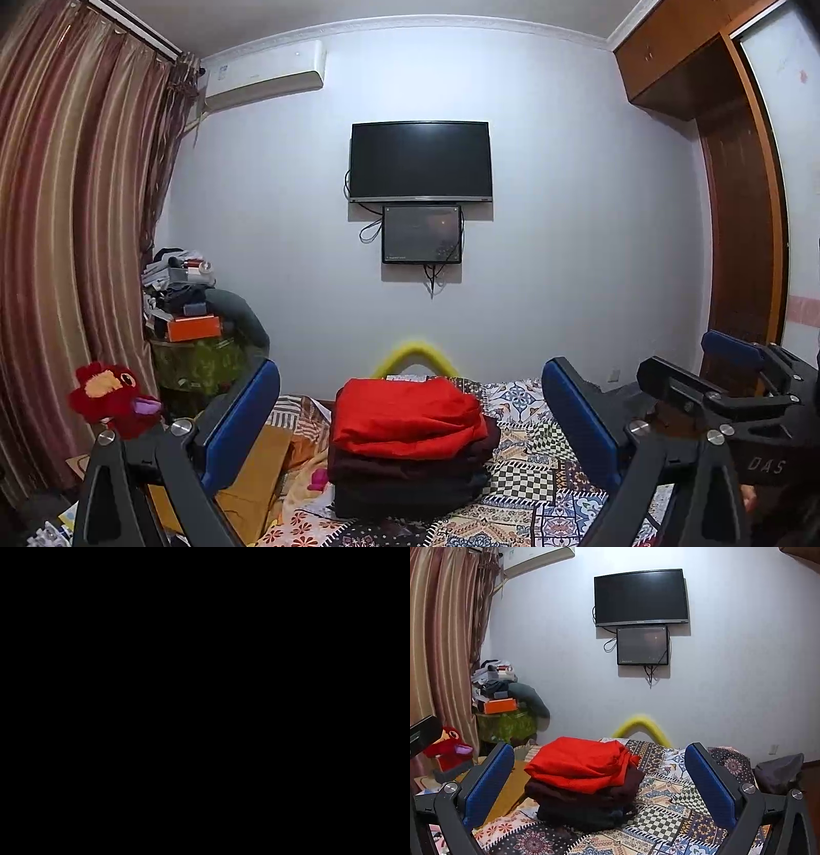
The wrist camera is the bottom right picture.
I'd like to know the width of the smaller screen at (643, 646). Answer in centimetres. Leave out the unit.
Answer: 38
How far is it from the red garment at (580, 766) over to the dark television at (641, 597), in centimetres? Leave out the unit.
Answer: 133
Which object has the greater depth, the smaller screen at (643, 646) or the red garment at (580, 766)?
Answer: smaller screen
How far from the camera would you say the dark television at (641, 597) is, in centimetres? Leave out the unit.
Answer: 138
